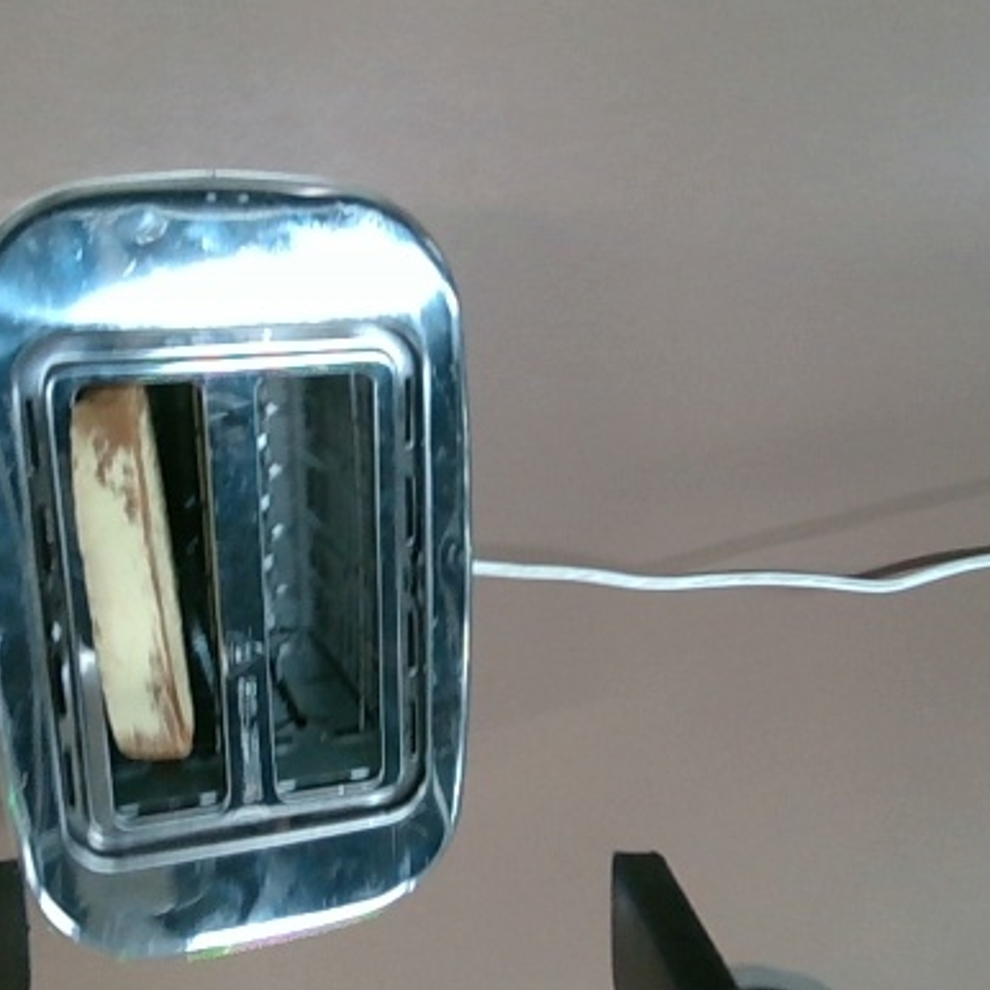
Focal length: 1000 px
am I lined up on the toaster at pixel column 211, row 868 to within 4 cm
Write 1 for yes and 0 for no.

0

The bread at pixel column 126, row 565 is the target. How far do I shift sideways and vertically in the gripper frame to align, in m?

left: 0.064 m and up: 0.029 m

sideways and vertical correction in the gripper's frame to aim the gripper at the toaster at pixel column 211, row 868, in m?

left: 0.044 m and down: 0.074 m

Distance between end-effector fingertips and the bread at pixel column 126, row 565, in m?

roughly 0.151 m

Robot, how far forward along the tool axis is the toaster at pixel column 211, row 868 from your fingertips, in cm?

roughly 15.1 cm

